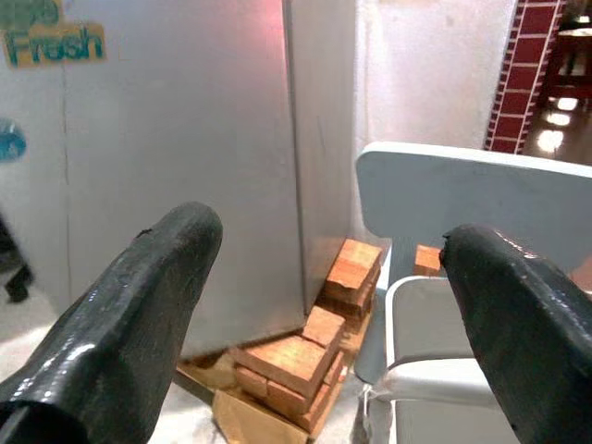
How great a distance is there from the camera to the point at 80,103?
1.462ft

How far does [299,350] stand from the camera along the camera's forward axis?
747mm

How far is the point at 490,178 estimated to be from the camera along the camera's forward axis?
18.94 inches

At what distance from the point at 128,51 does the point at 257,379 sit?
24.94 inches

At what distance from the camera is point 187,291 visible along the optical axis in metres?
0.082

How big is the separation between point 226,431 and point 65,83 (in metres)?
0.710

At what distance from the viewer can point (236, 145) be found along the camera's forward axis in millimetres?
501

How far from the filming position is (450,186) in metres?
0.511

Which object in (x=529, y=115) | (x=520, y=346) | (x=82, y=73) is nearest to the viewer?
(x=520, y=346)

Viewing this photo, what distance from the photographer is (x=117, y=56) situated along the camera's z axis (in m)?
0.427

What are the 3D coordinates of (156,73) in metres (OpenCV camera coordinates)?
(-0.169, -0.176, 0.442)

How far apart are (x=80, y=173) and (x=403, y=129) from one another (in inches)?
25.80

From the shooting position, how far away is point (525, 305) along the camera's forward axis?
2.66 inches

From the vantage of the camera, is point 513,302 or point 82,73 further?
point 82,73

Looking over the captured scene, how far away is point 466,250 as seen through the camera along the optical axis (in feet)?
0.298

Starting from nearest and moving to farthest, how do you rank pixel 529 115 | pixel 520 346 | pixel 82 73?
pixel 520 346
pixel 82 73
pixel 529 115

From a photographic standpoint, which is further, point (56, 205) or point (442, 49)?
point (442, 49)

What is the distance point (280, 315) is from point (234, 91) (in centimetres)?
43.0

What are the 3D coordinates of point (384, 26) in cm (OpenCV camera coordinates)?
(18.3, -40.1, 75.7)

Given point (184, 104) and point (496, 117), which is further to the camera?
point (496, 117)

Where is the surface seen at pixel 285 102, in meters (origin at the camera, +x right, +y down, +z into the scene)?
(-0.014, -0.157, 0.492)

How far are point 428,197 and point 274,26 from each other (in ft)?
1.027

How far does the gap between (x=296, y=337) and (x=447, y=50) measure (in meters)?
0.657
